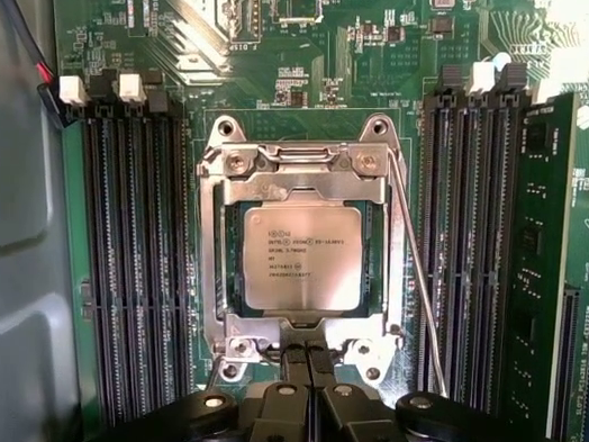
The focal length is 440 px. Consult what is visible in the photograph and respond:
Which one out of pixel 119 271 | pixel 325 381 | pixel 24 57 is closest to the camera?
pixel 325 381

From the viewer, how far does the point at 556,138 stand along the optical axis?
0.138 m

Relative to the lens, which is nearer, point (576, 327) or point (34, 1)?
point (34, 1)

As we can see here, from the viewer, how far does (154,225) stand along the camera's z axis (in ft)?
0.535

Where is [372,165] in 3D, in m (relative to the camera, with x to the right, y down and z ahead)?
(0.027, -0.019, 0.158)

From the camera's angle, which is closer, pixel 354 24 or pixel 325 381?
pixel 325 381

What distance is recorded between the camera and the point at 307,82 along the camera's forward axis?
0.528 ft

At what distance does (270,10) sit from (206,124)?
46 mm

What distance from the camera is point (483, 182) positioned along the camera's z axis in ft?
0.531

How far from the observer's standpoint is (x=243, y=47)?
159 millimetres

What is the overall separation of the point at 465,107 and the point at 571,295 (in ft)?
0.253

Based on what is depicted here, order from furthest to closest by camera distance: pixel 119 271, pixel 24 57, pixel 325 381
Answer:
1. pixel 119 271
2. pixel 24 57
3. pixel 325 381

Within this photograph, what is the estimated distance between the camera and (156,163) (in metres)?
0.161

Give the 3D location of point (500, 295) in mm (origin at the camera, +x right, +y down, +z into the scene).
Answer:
(76, 28, 167)

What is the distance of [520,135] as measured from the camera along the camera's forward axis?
15.7 centimetres

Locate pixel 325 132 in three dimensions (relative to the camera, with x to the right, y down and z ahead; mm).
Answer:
(11, -32, 163)

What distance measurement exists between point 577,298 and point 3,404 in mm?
198

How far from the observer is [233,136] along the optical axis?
161mm

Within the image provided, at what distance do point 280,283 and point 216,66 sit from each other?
0.082 metres

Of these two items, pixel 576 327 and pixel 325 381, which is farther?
pixel 576 327

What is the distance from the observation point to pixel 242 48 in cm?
15.9

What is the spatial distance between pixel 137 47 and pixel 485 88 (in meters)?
0.121

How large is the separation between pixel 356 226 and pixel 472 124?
5.4 cm
